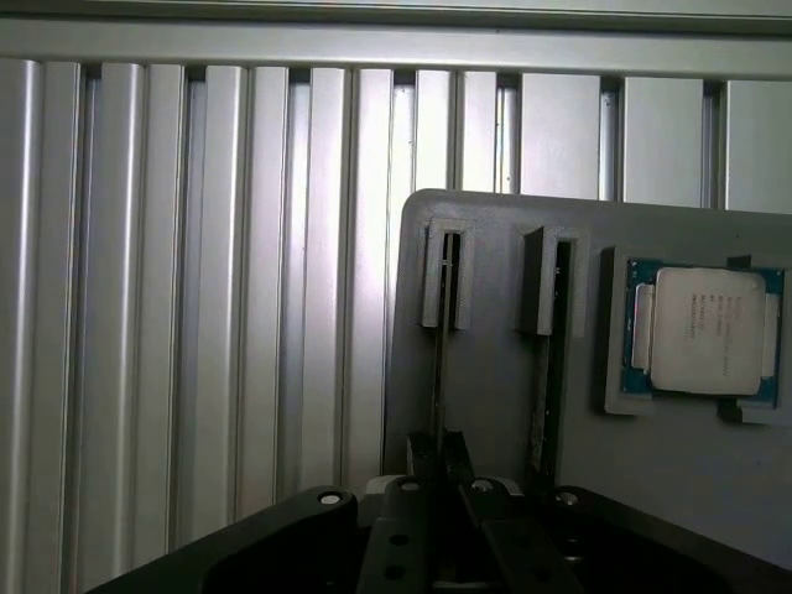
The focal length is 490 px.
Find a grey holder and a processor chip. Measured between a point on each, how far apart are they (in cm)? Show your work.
Grey holder: pixel (496, 397), depth ≈ 17.6 cm
Processor chip: pixel (699, 331), depth ≈ 16.2 cm
Offset in the image plane ≈ 7.0 cm
Depth offset = 17.6 − 16.2 = 1.4 cm
Straight-line distance = √(offset in the image plane² + depth offset²) = √(7.0² + 1.4²) = 7.1 cm
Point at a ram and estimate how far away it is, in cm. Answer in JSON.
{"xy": [439, 359], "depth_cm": 16.3}
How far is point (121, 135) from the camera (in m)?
0.185
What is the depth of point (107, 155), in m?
0.186
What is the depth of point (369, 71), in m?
0.186
